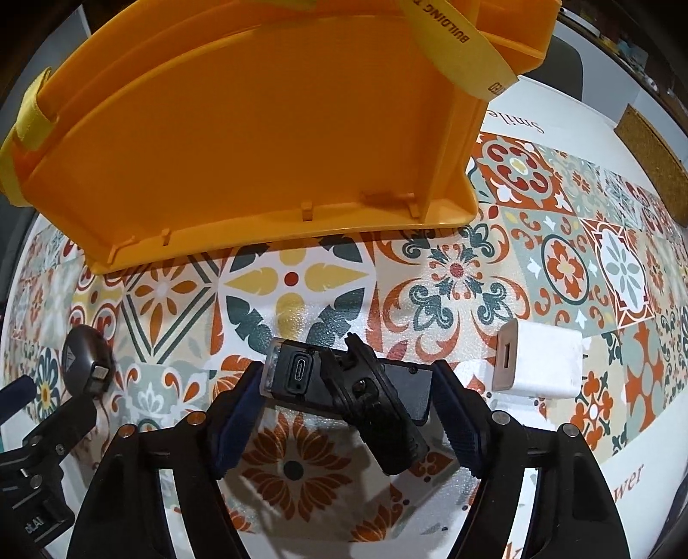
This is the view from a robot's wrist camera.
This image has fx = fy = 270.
depth of the patterned mat @ <452, 275>
Use a full sentence.

The estimated depth of the patterned mat @ <452, 275> from the camera is 14.0 centimeters.

What's the range from the camera to the USB-C port @ <299, 369>? Use a full sentence.

The estimated depth of the USB-C port @ <299, 369> from the camera is 10.3 centimeters.

What's the camera depth reading for the spot at <339, 75>? Use a full sentence.

The image puts the spot at <339, 75> at a depth of 6.3 centimeters.

If I'm looking through this camera, how far away is the spot at <460, 93>? Use a full sentence.

The spot at <460, 93> has a depth from the camera of 6.5 centimeters.

